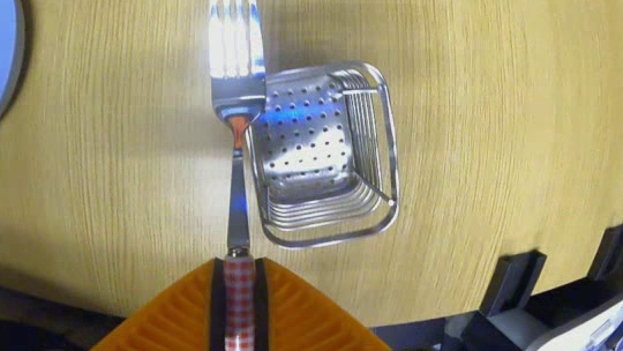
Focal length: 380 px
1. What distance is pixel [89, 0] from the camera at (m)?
The camera is 0.242 metres from pixel [89, 0].
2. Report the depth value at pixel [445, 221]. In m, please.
I'd say 0.311 metres.
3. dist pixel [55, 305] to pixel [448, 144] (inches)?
16.5 inches or so.
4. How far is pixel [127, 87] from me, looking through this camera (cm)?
About 26.6 centimetres from the camera.
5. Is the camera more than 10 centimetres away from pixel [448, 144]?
Yes
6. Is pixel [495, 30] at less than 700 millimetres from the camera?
Yes
